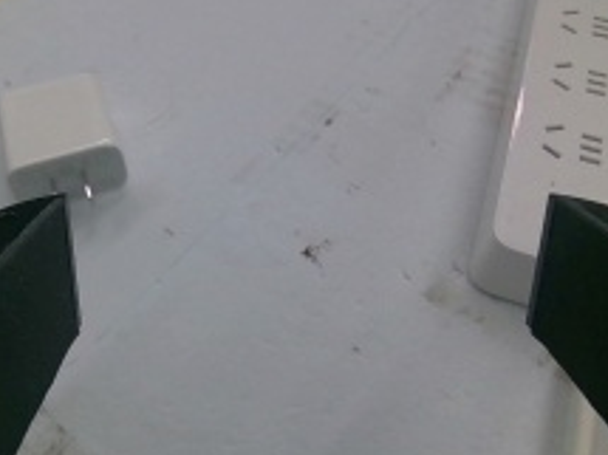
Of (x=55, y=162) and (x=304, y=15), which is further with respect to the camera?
(x=304, y=15)

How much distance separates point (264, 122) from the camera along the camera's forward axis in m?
0.291

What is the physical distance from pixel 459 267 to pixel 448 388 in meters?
0.052

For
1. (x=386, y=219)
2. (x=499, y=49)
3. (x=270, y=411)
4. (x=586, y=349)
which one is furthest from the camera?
(x=499, y=49)

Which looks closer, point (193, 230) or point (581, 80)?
point (193, 230)

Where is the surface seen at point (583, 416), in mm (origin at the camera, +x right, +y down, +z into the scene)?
(90, 61, 206)

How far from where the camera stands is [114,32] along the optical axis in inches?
12.92

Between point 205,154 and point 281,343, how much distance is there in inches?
3.93

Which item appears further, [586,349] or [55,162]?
[55,162]

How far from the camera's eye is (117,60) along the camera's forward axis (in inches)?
12.33

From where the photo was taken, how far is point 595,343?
3.79 inches

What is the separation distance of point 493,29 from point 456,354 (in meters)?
0.199

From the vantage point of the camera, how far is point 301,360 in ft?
0.720

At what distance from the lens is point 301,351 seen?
8.72 inches

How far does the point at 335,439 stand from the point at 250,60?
19.7 cm

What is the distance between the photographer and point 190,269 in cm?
23.9

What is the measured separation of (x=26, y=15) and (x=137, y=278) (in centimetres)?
19.5

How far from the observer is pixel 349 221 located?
25.8 centimetres

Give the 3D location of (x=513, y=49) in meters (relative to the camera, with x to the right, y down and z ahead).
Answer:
(0.109, -0.094, 0.333)

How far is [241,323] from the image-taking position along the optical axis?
227 millimetres

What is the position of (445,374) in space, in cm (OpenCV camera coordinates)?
(4.9, 5.1, 22.0)

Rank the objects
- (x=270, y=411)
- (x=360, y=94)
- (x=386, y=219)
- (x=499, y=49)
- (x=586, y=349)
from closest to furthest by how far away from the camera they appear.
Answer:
(x=586, y=349) → (x=270, y=411) → (x=386, y=219) → (x=360, y=94) → (x=499, y=49)

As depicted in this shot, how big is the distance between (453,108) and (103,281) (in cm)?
18.3
